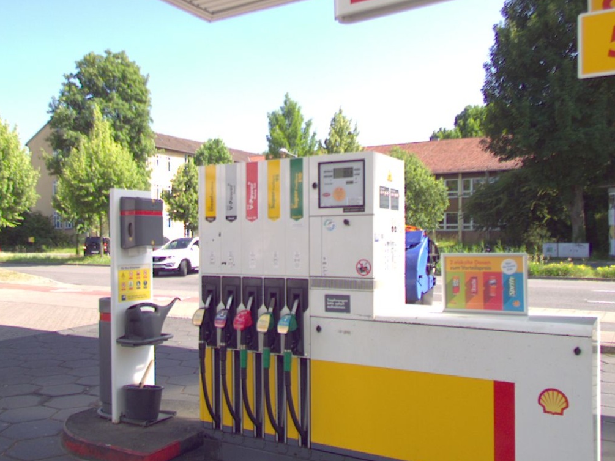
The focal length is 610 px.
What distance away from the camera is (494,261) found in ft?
11.2

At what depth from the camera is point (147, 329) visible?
1008 cm

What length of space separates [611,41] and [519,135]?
115 ft

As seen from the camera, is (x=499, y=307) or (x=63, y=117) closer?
(x=499, y=307)

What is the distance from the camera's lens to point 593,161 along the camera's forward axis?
38.1 metres

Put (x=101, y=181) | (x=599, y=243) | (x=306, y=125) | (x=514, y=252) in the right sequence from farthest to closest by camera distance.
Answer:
(x=306, y=125) > (x=599, y=243) > (x=101, y=181) > (x=514, y=252)

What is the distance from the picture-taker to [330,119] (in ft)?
118

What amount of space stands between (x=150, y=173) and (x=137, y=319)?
58.5 m

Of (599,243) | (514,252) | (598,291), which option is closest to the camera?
(514,252)

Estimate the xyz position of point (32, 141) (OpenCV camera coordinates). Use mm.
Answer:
(-33216, -10435, 70666)

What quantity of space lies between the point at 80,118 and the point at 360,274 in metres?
63.4

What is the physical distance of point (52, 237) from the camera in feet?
205

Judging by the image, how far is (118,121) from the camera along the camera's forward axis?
59.9 meters

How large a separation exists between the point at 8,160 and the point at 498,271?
29559 mm

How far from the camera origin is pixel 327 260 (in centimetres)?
356

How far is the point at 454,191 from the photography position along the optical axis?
3051 inches

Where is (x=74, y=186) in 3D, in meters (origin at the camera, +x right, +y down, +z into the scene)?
(-12.99, -2.39, 32.97)

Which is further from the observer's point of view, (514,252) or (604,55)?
(514,252)

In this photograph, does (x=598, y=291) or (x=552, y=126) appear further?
(x=552, y=126)

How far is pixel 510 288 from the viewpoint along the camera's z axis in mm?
3338

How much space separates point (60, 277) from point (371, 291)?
2718cm

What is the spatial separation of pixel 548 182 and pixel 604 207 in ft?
26.1

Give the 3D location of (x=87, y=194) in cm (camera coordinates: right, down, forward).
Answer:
(-1242, -198, 3328)
